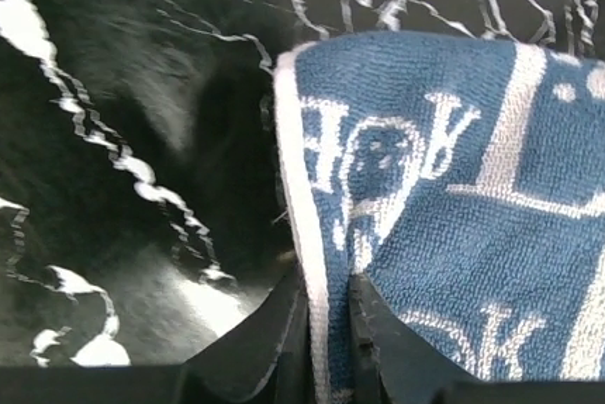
quick check: the blue towel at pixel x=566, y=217 left or right of the tool tip
Right
Camera distance of the blue towel?
6.1 inches
